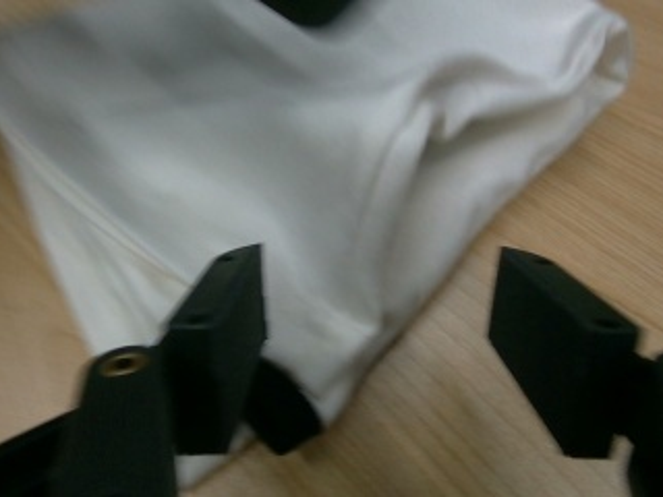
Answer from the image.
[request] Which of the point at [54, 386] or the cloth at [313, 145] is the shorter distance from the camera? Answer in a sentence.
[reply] Checking the point at [54, 386] against the cloth at [313, 145], the one with less depth is the point at [54, 386].
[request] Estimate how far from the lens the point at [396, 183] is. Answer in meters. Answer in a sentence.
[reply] The estimated depth of the point at [396, 183] from the camera is 0.137m.
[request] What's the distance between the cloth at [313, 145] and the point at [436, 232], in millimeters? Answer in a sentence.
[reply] Between the cloth at [313, 145] and the point at [436, 232], the distance is 51mm.
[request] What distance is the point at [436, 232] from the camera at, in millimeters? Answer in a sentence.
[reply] The point at [436, 232] is at a depth of 143mm.
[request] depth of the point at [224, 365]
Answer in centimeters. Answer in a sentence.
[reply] The depth of the point at [224, 365] is 6.9cm.
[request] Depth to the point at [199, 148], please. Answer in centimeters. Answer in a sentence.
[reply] The point at [199, 148] lies at roughly 16.4cm from the camera.
